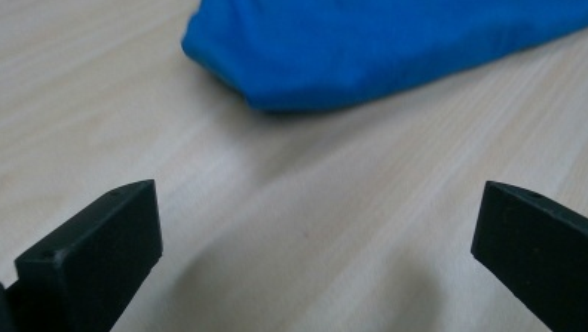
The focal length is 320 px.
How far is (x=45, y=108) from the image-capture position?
5.21 inches

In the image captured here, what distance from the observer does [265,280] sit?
0.342 feet

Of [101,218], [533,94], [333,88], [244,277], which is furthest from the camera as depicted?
[533,94]

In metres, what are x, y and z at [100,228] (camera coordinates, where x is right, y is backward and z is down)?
(-0.037, -0.060, 0.012)

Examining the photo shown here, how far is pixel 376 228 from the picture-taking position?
0.376 ft

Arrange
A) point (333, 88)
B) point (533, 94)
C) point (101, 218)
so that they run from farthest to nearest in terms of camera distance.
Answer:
point (533, 94)
point (333, 88)
point (101, 218)

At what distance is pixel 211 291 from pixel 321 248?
39 millimetres

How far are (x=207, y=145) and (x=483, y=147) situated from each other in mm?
113

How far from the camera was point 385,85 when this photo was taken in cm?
13.7

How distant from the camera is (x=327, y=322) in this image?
9.9 centimetres

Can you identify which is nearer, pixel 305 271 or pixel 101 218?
pixel 101 218

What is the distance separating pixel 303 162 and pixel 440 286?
0.064 meters

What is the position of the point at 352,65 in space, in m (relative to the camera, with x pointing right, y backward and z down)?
(0.023, -0.126, -0.039)

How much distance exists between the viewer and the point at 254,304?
10.1 cm

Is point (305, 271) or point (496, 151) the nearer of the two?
point (305, 271)

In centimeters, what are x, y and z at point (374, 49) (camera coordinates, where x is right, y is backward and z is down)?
(3.3, -13.2, -4.8)

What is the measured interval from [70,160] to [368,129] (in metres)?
0.119

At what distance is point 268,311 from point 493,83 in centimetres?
14.2

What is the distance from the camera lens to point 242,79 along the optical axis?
0.115 meters

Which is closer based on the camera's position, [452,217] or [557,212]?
[557,212]

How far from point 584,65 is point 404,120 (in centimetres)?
10.3

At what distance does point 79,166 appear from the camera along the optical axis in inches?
4.74

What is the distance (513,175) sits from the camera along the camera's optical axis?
0.128m
